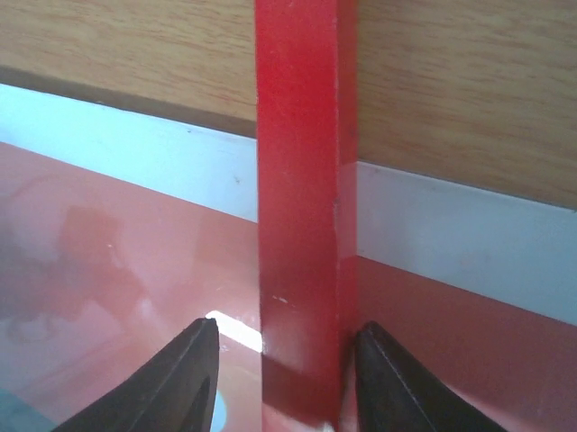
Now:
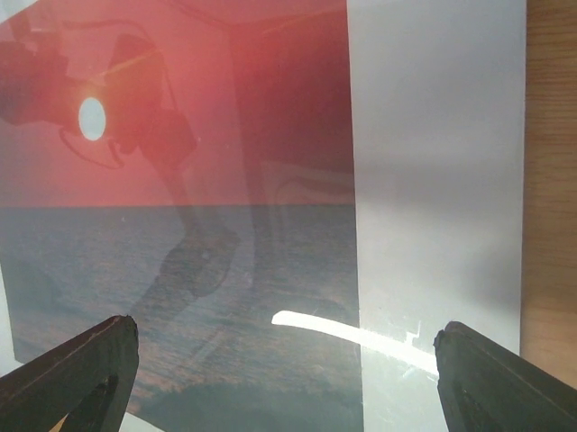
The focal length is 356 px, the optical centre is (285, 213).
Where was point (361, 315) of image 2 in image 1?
out of view
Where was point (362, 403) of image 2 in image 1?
out of view
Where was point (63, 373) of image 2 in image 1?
on the gripper
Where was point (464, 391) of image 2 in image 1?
on the gripper
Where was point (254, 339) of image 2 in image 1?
out of view
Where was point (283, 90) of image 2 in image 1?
out of view
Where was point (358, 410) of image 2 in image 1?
out of view
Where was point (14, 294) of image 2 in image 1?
out of view
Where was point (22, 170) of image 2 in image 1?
[27, 346]
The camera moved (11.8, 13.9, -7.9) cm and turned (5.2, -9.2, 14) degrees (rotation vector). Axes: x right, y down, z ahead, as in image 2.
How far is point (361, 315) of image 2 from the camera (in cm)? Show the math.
In image 1: out of view, so can't triangulate
Estimated depth ≈ 13.8 cm
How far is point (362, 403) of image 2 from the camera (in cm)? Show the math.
In image 1: out of view, so can't triangulate
Estimated depth ≈ 14.3 cm
